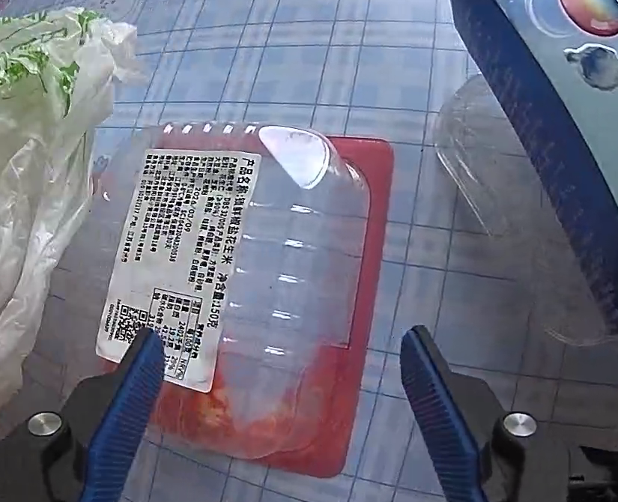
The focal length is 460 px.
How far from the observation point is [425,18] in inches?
7.92

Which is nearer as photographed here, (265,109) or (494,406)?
(494,406)

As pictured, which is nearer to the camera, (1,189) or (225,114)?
(1,189)

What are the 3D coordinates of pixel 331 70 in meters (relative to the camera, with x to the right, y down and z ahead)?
(0.012, -0.086, 0.209)

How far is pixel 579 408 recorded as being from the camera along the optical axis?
0.480 ft

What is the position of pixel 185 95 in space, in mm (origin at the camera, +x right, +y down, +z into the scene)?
(-66, -83, 232)

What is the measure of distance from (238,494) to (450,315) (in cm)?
11.4

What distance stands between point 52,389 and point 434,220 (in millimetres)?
209

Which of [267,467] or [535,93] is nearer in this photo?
[535,93]

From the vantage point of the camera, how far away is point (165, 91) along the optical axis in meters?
0.238

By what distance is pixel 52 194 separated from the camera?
15.2 cm

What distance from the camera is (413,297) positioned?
0.576 feet

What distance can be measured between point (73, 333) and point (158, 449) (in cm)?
7.7

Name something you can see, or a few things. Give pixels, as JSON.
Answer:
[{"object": "clear plastic food container", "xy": [274, 241]}, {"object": "clear plastic lid", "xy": [491, 166]}]

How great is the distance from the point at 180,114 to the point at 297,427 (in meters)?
0.166

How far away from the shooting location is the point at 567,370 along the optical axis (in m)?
0.151

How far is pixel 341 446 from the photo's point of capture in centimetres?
17.0

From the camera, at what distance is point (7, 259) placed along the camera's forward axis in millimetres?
142
